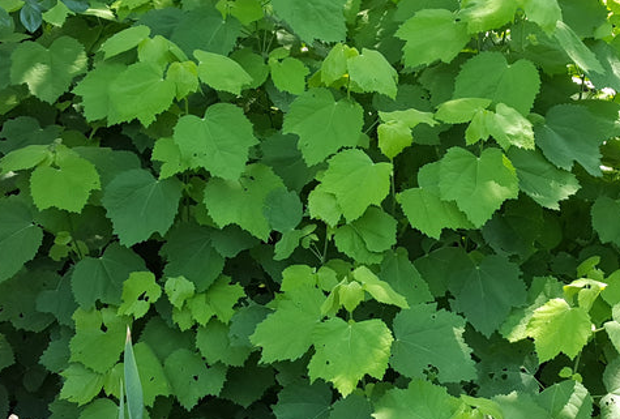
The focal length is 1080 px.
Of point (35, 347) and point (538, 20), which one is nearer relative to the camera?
point (538, 20)

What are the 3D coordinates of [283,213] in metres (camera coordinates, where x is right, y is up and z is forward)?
(-0.05, -0.01, 2.26)

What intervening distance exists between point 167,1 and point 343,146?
2.01 ft

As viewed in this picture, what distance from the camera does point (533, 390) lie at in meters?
2.23

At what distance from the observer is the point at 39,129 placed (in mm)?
2631

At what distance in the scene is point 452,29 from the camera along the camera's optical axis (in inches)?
86.7

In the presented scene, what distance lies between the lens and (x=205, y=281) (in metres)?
2.33

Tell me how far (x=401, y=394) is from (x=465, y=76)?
69cm

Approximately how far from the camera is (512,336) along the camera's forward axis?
2.20 metres

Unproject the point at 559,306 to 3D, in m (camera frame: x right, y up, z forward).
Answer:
(0.51, -0.20, 2.19)

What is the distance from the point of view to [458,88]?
88.8 inches

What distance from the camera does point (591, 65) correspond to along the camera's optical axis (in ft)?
7.17

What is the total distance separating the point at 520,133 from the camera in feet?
6.86

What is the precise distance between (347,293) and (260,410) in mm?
539

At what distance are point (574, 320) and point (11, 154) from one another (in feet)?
4.10

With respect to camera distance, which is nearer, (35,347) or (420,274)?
(420,274)

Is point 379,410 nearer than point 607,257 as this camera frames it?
Yes

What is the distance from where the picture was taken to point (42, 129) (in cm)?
264

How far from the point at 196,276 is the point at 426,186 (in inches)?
20.7

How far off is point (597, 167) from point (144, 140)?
1.02m

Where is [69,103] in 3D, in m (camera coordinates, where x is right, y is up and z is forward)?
(-0.57, 0.25, 2.67)
